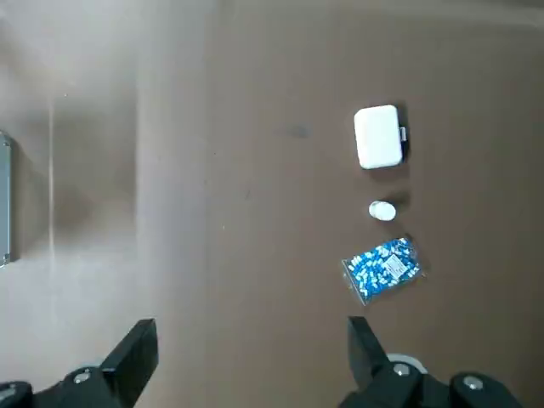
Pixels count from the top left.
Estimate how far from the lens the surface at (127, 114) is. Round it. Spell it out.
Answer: Sixty-one centimetres.
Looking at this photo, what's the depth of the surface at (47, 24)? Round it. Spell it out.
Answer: Sixty centimetres.
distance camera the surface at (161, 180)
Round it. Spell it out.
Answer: Sixty-two centimetres.
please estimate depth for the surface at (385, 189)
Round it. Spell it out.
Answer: Sixty-three centimetres.
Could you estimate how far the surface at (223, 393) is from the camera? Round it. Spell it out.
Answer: Sixty-five centimetres.
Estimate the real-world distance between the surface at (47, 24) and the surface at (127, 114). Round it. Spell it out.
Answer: Twenty-two centimetres.
